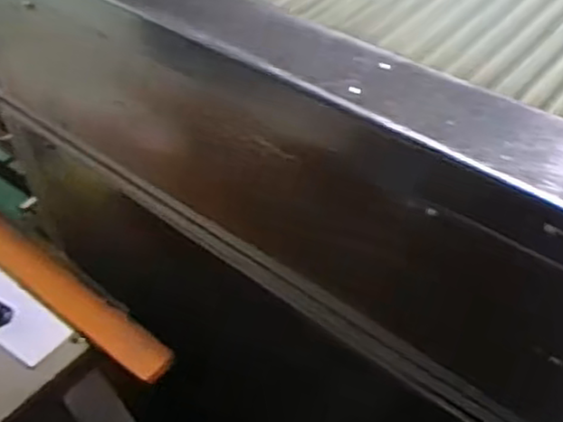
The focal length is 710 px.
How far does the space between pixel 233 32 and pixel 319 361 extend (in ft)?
1.82

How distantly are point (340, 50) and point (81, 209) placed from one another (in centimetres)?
43.3

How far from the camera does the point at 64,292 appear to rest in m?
0.60

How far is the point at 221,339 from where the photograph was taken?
32.78 inches

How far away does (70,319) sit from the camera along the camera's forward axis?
0.58m

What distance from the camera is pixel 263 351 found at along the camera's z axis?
0.87 metres

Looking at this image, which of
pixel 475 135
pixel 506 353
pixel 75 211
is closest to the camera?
pixel 475 135

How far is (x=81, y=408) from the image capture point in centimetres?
72.7

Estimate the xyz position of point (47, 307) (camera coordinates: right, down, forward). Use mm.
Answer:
(-191, 79, 585)

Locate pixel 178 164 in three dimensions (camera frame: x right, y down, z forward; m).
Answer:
(-0.075, -0.035, 0.522)

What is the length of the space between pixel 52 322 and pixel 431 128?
14.33 inches

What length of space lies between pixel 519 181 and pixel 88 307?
1.262ft

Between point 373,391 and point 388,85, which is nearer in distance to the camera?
point 388,85

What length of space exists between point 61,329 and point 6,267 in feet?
0.28

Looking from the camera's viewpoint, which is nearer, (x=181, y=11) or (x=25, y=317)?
(x=181, y=11)

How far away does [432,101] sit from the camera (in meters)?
0.37

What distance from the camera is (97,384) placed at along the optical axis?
28.92 inches

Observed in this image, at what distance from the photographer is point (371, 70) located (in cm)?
39.6

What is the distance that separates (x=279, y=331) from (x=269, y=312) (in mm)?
31

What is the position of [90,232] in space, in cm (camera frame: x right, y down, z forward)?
(-20.4, 2.3, 76.5)

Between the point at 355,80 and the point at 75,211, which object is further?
the point at 75,211

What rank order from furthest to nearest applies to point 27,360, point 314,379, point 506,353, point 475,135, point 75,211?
point 314,379, point 75,211, point 27,360, point 506,353, point 475,135

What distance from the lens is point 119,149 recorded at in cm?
54.7
